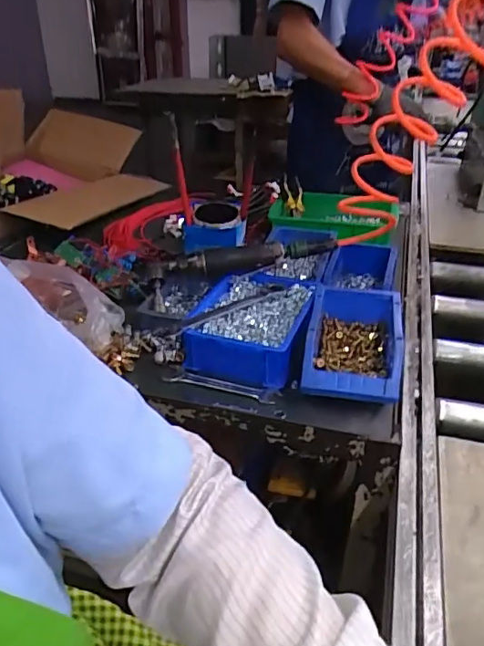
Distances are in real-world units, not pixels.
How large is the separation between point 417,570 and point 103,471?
329mm

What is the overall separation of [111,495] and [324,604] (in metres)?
0.129

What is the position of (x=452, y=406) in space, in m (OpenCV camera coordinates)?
(0.266, 0.105, 0.659)

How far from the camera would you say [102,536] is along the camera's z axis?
280 millimetres

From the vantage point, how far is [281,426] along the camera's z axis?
59.9 centimetres

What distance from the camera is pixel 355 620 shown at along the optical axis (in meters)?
0.274

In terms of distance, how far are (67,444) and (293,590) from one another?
0.473ft

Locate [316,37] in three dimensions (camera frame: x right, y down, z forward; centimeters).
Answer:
(16.0, -60.9, 112.5)

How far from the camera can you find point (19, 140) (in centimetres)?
153.6

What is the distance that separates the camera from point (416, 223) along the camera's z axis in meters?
1.174

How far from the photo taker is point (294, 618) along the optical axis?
0.271 m

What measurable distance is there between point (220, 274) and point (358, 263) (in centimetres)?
22.5

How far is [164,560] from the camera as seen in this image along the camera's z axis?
0.977 feet

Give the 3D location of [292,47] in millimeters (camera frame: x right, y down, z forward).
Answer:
(105, -575, 1102)

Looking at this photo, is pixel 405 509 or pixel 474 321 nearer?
pixel 405 509

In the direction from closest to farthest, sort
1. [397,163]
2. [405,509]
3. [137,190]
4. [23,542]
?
[23,542] < [405,509] < [397,163] < [137,190]

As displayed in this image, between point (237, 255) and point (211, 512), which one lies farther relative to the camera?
point (237, 255)

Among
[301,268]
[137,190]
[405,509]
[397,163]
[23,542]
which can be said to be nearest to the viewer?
[23,542]

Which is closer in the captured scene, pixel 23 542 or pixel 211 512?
pixel 23 542

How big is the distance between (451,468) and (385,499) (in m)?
0.090

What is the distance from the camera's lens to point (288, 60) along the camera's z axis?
1.157 m

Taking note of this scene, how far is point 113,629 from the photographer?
1.563ft

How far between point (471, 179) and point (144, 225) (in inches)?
30.45
